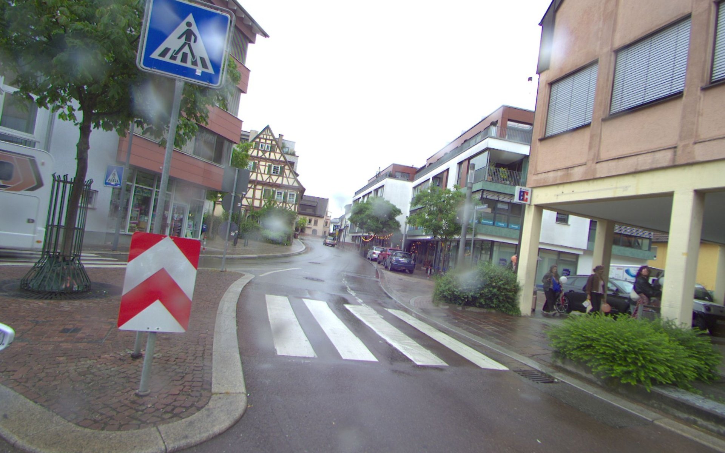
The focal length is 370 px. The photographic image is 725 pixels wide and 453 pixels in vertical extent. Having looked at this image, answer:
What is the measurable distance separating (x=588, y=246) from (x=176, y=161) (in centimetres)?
2720

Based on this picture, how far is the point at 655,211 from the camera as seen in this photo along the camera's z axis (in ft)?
30.0

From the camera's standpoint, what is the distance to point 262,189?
45.1 metres

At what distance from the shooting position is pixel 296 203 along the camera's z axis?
4538cm

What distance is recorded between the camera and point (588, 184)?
29.0 feet

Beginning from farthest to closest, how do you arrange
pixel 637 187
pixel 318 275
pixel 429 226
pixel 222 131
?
1. pixel 429 226
2. pixel 222 131
3. pixel 318 275
4. pixel 637 187

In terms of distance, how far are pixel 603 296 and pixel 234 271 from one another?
10.6m

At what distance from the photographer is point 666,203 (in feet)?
26.6

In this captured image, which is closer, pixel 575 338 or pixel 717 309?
pixel 575 338

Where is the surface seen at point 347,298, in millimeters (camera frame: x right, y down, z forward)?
(-452, 1647, 10387)

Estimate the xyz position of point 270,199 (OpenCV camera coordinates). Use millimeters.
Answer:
(-10464, -4048, 41746)

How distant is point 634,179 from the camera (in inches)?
307

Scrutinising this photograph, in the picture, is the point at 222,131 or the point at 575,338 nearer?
the point at 575,338

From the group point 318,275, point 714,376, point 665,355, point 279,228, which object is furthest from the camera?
point 279,228

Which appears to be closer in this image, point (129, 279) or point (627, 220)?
point (129, 279)

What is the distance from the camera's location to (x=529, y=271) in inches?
412

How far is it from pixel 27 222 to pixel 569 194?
13.2m

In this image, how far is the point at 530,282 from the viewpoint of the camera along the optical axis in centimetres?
1045

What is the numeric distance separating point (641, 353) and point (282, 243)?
36477 mm

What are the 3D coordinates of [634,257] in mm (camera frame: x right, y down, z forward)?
(20308, 1514, 28026)

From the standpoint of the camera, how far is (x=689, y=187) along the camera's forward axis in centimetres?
679

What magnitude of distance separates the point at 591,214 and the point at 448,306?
4.92 metres

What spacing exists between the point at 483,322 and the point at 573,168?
14.3 feet
